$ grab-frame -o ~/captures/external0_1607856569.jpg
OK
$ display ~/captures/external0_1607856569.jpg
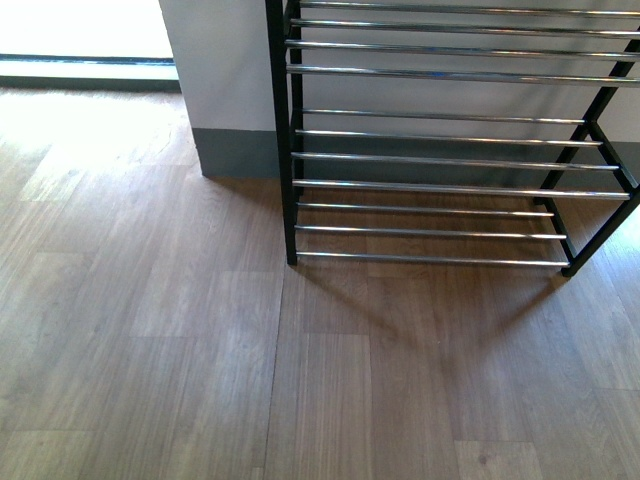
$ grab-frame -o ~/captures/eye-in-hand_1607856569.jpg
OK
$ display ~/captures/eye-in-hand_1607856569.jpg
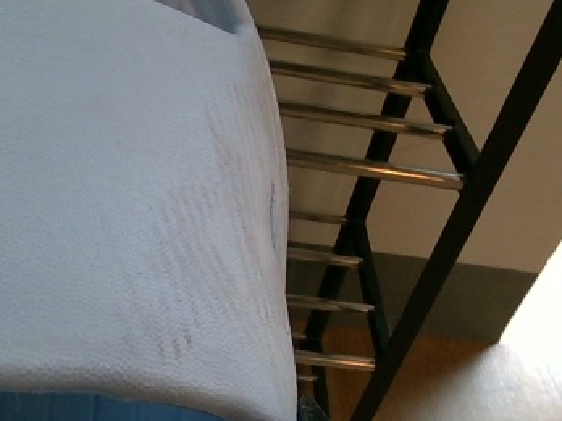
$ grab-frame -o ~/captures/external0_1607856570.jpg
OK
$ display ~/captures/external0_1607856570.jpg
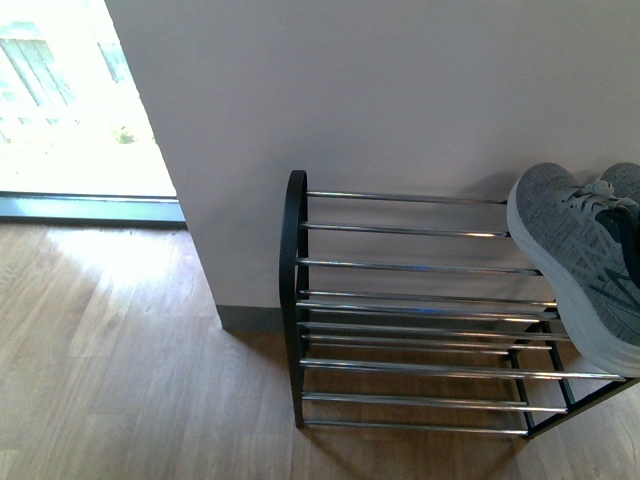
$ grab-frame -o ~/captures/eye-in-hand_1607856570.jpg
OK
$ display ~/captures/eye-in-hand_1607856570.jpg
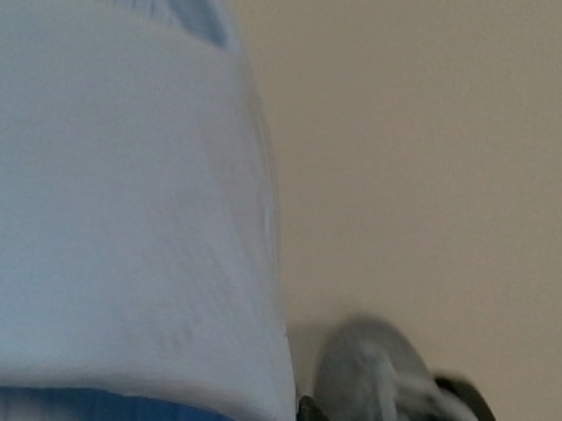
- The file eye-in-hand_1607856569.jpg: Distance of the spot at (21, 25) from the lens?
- approximately 9.1 centimeters
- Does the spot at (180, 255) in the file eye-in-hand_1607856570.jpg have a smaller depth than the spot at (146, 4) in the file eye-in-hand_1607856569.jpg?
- yep
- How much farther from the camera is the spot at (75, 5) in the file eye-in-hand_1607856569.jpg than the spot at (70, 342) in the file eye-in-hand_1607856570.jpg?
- 3.0 centimeters
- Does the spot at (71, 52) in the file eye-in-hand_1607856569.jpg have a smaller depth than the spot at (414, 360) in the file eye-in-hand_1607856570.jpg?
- yep
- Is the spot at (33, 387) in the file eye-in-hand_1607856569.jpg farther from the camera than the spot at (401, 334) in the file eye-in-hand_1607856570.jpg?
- nope
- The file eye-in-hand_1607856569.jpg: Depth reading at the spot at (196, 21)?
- approximately 11.6 centimeters
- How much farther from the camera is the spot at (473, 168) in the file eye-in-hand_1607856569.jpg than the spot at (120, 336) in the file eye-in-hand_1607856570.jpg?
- 31.3 centimeters
